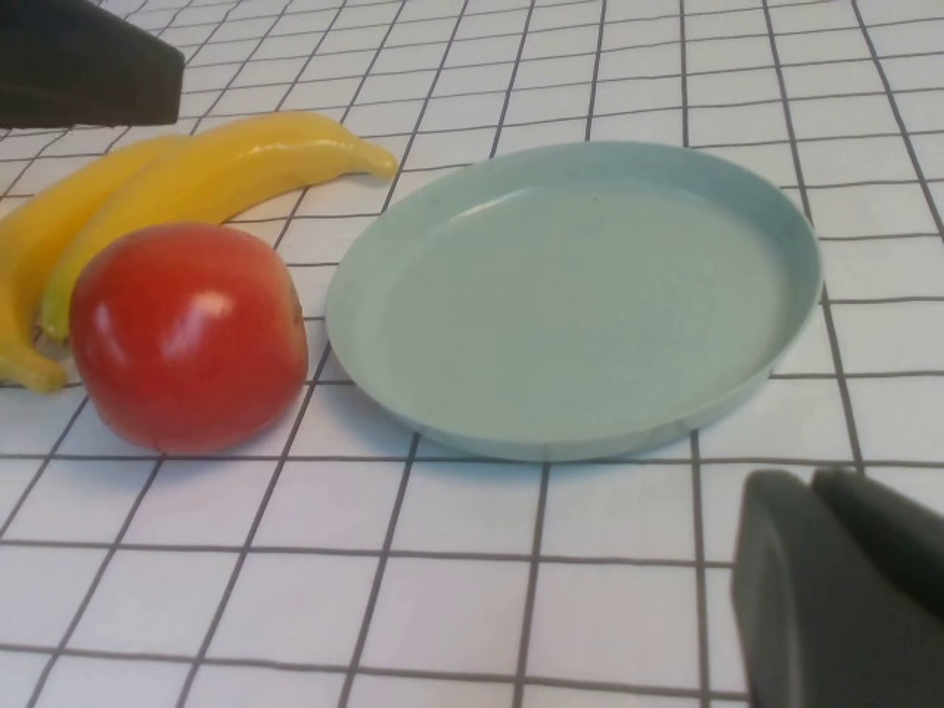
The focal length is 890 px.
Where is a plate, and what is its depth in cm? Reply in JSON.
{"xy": [578, 301], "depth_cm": 36.4}
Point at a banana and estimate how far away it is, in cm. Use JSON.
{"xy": [37, 229], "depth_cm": 40.8}
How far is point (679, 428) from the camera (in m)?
0.290
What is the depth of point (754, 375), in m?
0.298
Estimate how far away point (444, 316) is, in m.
0.373
